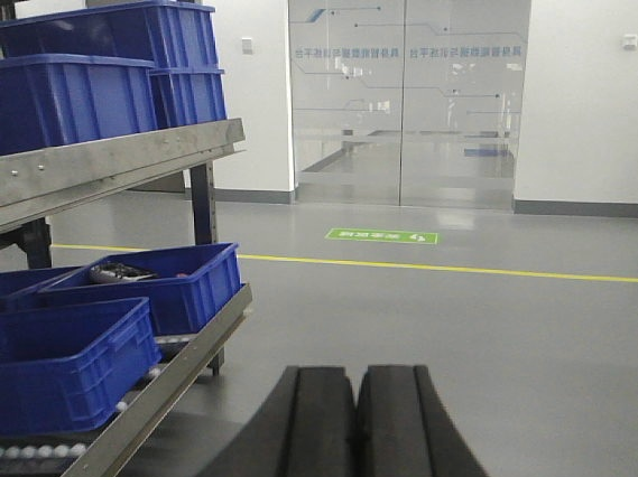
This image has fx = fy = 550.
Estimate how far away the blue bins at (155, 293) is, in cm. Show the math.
Actual span: about 56.3 cm
Endpoints: (47, 304), (241, 285)
Span in pixels = sqrt((241 - 47)^2 + (304 - 285)^2) = 195 px
Distance = focal length * actual span / span in pixels = 550 * 56.3 / 195 = 158.8 cm
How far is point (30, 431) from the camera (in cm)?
111.7
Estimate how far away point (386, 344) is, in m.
2.254
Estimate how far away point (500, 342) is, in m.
2.269
